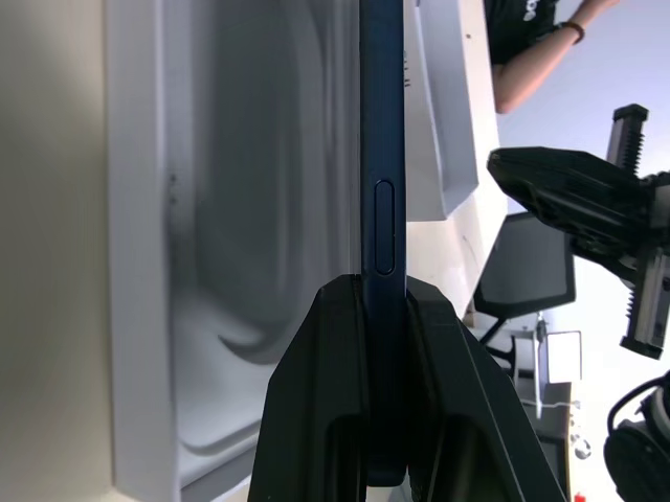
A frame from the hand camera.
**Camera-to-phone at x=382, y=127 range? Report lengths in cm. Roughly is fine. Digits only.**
8

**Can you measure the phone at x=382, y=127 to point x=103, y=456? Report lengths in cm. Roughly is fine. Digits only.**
10

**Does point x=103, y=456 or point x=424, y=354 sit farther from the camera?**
point x=103, y=456

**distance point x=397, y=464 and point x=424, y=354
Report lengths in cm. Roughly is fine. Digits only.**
2

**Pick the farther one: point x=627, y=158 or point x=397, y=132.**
point x=627, y=158

